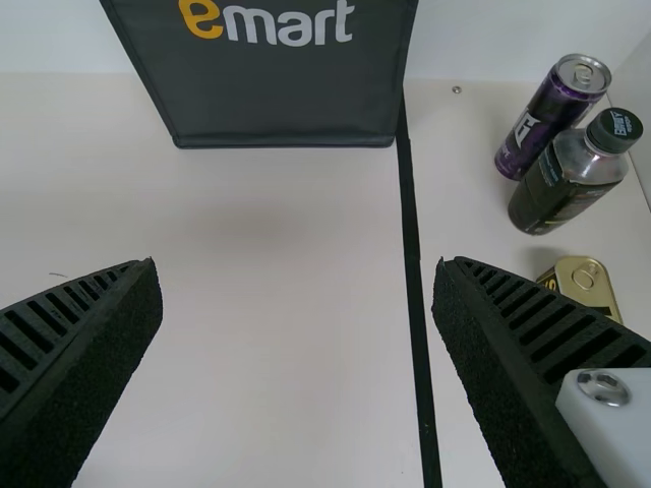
What's the z-distance of the can at pixel x=544, y=120 from the camera?
[1] 203.1 cm [2] 42.6 cm [3] 93.1 cm
Answer: [2]
Which has more distance from the camera: point x=588, y=302 or point x=316, y=183?
[1] point x=588, y=302 [2] point x=316, y=183
Answer: [2]
The bag at pixel x=280, y=97 is how far from the can at pixel x=544, y=120?
[1] 28.8 cm [2] 46.3 cm
Answer: [1]
How far are point x=622, y=62 and point x=316, y=183 from each other?
[1] 47.2 cm [2] 92.4 cm [3] 180.8 cm
Answer: [1]
